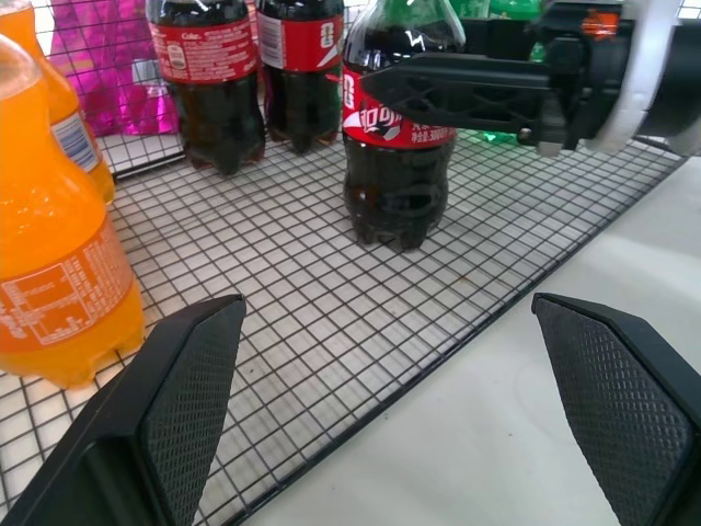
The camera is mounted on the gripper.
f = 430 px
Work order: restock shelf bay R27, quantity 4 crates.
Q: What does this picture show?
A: Bottles of orange and dark soda stand on a black wire mesh rack, with a black gripper's fingers in the foreground and another black robotic gripper reaching in at one of the bottles.
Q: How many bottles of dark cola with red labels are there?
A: Three bottles
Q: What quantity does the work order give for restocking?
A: The work order gives a quantity of 4 crates.
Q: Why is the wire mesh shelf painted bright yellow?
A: The wire mesh shelf is black, not bright yellow.
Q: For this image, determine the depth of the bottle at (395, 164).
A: 22.3 centimetres.
